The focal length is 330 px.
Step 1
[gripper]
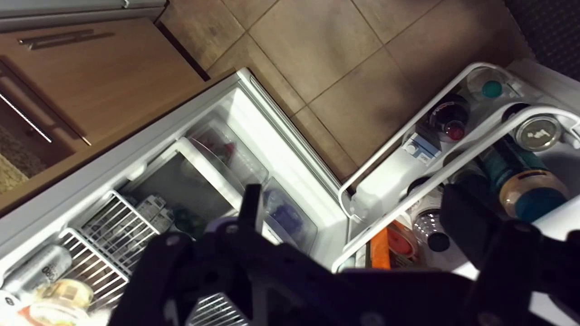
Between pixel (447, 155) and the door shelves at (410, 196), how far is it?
Around 5.2 inches
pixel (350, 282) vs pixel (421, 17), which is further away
Pixel (421, 17)
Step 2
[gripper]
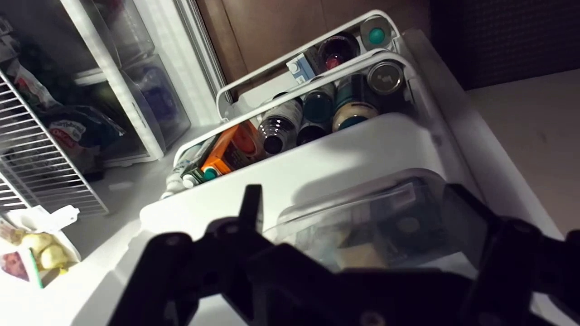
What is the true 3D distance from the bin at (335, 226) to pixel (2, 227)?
Around 31.9 inches
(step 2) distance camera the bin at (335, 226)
Around 13.3 inches
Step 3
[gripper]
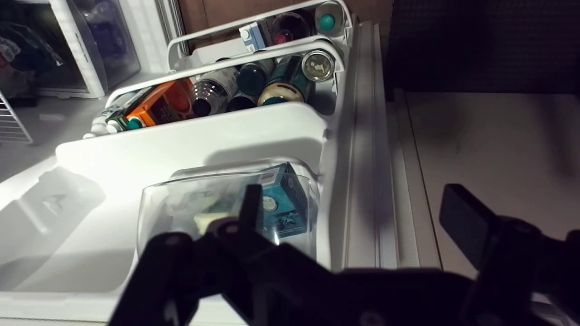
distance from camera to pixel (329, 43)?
Around 29.9 inches
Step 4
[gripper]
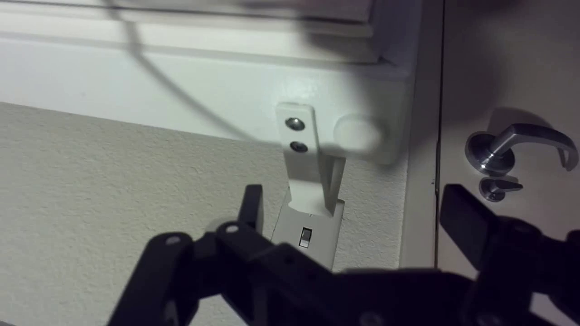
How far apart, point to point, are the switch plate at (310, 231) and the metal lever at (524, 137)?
Around 12.4 inches
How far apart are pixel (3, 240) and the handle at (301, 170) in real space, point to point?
Around 14.1 inches
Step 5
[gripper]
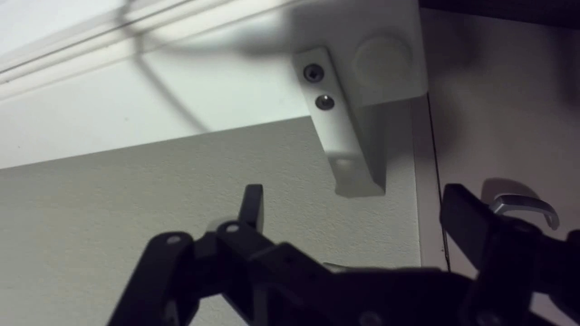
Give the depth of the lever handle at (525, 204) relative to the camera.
Around 21.4 inches
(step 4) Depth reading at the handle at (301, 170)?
Around 8.0 inches
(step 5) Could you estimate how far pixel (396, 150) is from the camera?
Around 27.5 inches
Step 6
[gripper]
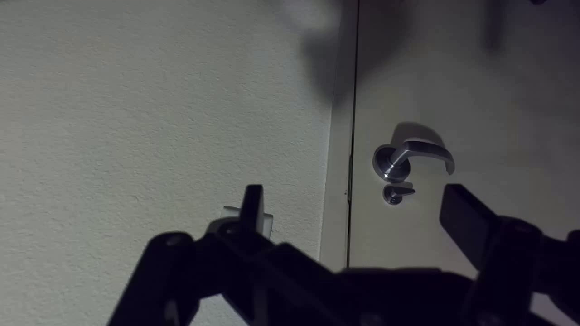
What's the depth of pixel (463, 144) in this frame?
Around 26.8 inches
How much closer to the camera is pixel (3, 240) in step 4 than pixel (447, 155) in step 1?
15.6 inches
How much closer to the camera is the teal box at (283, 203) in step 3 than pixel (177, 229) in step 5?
6.0 inches
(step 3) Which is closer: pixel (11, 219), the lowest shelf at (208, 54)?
Pixel (11, 219)
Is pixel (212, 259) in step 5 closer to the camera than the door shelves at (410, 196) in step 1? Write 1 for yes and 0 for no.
1
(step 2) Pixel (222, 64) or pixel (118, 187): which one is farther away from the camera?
Pixel (222, 64)
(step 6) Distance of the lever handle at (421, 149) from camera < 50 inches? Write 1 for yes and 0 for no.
1
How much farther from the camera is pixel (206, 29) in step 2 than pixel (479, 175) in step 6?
24.1 inches
